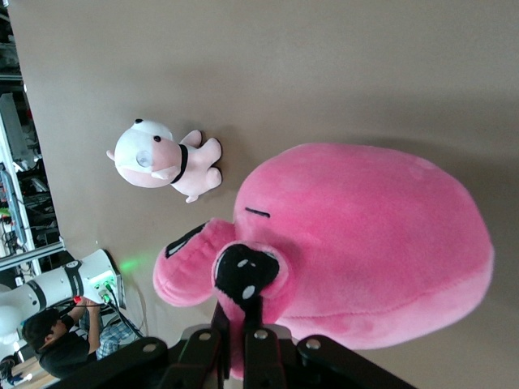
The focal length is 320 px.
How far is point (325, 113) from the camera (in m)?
0.42
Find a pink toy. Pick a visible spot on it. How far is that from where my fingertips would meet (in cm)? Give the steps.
Where the fingertips would meet: at (240, 309), depth ≈ 16.4 cm
Pink toy: at (362, 246), depth ≈ 16.7 cm
Forward = object depth − fingertip depth = 16.7 − 16.4 = 0.3 cm
Right of the fingertips ≈ 6.5 cm
Down from the fingertips ≈ -3.2 cm
Total distance = √(forward² + right² + down²) = √(0.3² + 6.5² + (-3.2)²) = 7.3 cm
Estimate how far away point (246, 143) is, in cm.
53.5
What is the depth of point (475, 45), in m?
0.29
